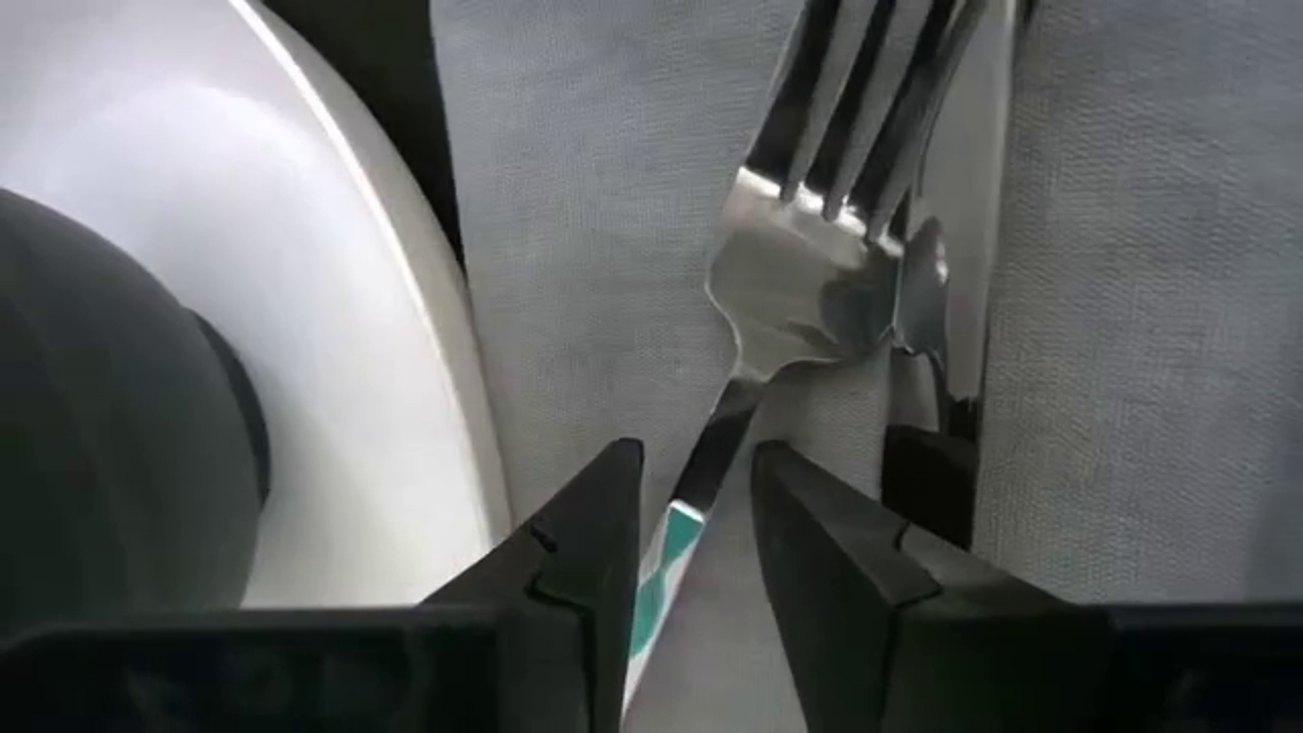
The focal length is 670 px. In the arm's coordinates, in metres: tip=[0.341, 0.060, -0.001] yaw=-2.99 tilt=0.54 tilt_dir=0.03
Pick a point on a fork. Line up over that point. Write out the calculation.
Fork: pixel (807, 284)
Where the gripper would land: (713, 475)
Offset right in the image ≈ 0.012 m
Offset up in the image ≈ 0.033 m
Image right, in the arm's axes = (cos(yaw), sin(yaw)) = (cos(-2.99), sin(-2.99)) = (-0.989, -0.151)
Image up, in the arm's axes = (-sin(yaw), cos(yaw)) = (0.151, -0.989)
Move = offset right × image right + offset up × image up = 0.012 × (-0.989, -0.151) + 0.033 × (0.151, -0.989) = (-0.007, -0.034) m
Goal = tip + move = (0.341, 0.060) + (-0.007, -0.034) = (0.334, 0.026) m
Length of the move = √((-0.007)² + (-0.034)²) = 0.035 m
Lined up before the move (within 0.02 m)? 0.035 ≥ 0.02, so no
